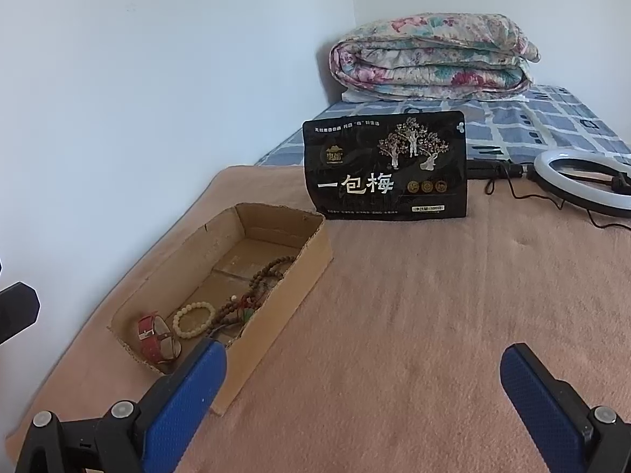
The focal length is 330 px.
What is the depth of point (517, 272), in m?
0.36
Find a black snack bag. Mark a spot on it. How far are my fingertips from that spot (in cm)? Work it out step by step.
Where the fingertips would meet: at (362, 336), depth ~ 12.9 cm
Black snack bag: at (385, 166), depth ~ 46.5 cm
Ahead = object depth - fingertip depth = 46.5 - 12.9 = 33.6 cm
Right of the fingertips ~ 3.6 cm
Down from the fingertips ~ -14.9 cm
Straight-line distance = sqrt(ahead**2 + right**2 + down**2) = sqrt(33.6**2 + 3.6**2 + (-14.9)**2) = 36.9 cm
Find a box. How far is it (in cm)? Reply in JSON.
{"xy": [212, 268], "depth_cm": 43.7}
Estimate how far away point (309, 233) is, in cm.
43.0
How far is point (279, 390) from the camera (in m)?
0.29
